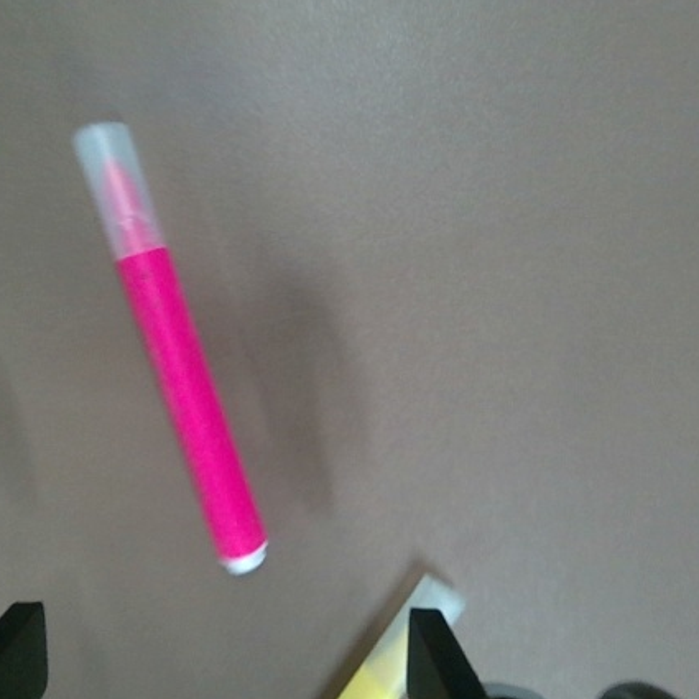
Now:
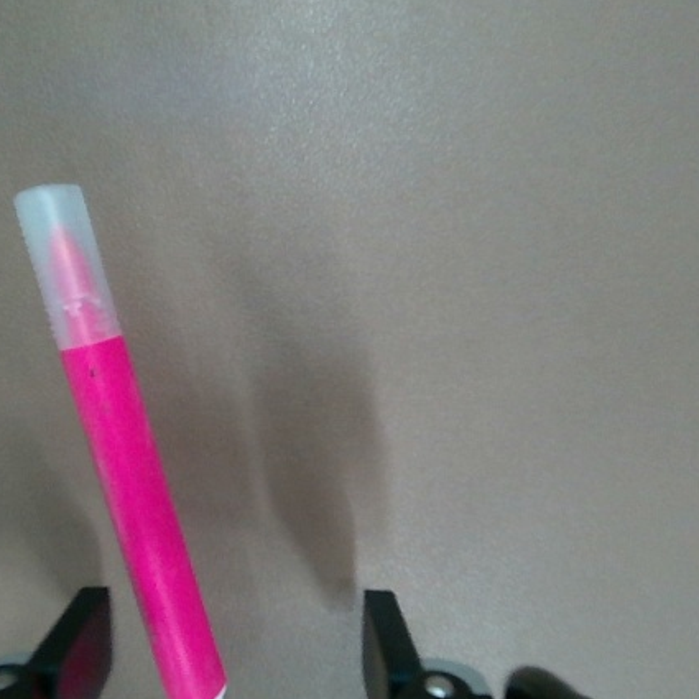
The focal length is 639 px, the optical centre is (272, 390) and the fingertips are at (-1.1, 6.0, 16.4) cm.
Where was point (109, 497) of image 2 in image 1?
[160, 378]
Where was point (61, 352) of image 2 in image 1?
[114, 263]
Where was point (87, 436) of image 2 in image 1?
[139, 325]
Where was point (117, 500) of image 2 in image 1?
[169, 382]
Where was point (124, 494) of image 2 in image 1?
[175, 375]
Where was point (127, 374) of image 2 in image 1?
[172, 279]
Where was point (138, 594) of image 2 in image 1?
[190, 460]
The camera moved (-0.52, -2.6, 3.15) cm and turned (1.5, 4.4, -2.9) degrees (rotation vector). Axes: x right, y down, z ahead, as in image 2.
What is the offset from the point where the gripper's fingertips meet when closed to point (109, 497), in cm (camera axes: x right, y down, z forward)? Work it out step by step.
Match in image 1: (160, 378)
Lens distortion: small
Corrected for the turn = (160, 378) rotated by (-1.5, -4.4, 2.9) degrees = (109, 388)
Disparity in y = 388 - 497 = -109 px
Pixels from centre = 388 - 390 = -2 px
Depth = (focal length · move down - pixels from centre · move ahead) / disparity = (639 · (-2.6) - (-2) · 3.15) / (-109) = (-1661.4 - (-6.3)) / (-109) = -1655.1 / (-109) = 15.2 cm
Right of the camera = (x - centre x) · depth / focal length = (109 - 272) · 15.2 / 639 = -3.9 cm
Down from the camera = (y - centre y) · depth / focal length = (497 - 390) · 15.2 / 639 = 2.5 cm
Offset = (right, down, depth) - fingertips = (-3.9, 2.5, 15.2) - (-1.1, 6.0, 16.4) = (-2.8, -3.5, -1.2) cm
Between the fingers? no
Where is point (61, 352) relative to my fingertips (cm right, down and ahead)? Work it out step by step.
Match in image 1: (114, 263)
Lens distortion: small
Corrected for the turn = (114, 263) rotated by (-1.5, -4.4, 2.9) degrees = (68, 269)
Disparity in y = 269 - 352 = -83 px
Pixels from centre = 269 - 390 = -121 px
Depth = (focal length · move down - pixels from centre · move ahead) / disparity = (639 · (-2.6) - (-121) · 3.15) / (-83) = (-1661.4 - (-381.15)) / (-83) = -1280.25 / (-83) = 15.4 cm
Right of the camera = (x - centre x) · depth / focal length = (61 - 272) · 15.4 / 639 = -5.1 cm
Down from the camera = (y - centre y) · depth / focal length = (352 - 390) · 15.4 / 639 = -0.9 cm
Offset = (right, down, depth) - fingertips = (-5.1, -0.9, 15.4) - (-1.1, 6.0, 16.4) = (-4.0, -6.9, -1.0) cm
Between the fingers? no
